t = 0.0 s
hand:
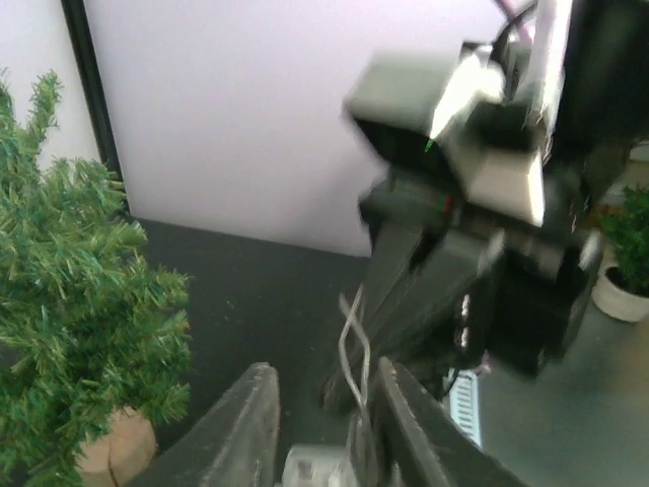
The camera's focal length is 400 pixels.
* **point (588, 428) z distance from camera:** 0.56 m.
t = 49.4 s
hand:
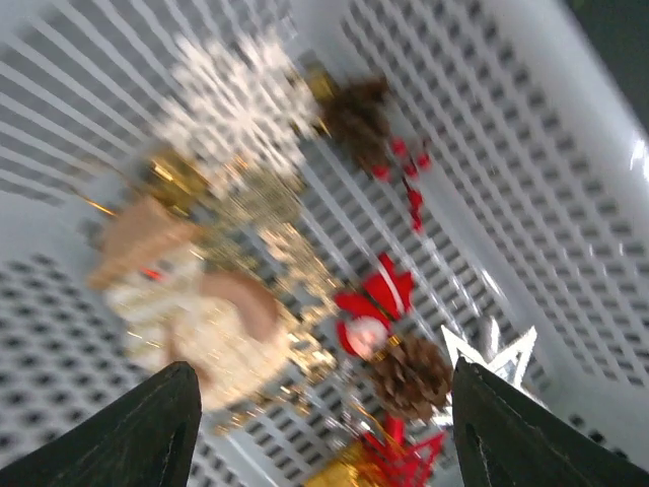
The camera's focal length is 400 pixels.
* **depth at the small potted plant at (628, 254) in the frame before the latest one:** 0.69 m.
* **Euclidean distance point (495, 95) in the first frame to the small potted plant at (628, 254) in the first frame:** 0.75 m.
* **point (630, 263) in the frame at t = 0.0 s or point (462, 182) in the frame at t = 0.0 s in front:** Point (462, 182) in the frame at t = 0.0 s.
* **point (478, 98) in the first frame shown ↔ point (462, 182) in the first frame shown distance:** 0.03 m.
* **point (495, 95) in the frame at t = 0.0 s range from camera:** 0.12 m.
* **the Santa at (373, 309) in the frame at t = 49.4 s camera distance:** 0.22 m.
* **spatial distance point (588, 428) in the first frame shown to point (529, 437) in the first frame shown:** 0.10 m.
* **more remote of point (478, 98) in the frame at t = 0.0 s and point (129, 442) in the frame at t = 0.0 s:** Point (129, 442) in the frame at t = 0.0 s.
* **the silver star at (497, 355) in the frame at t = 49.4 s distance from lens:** 0.23 m.
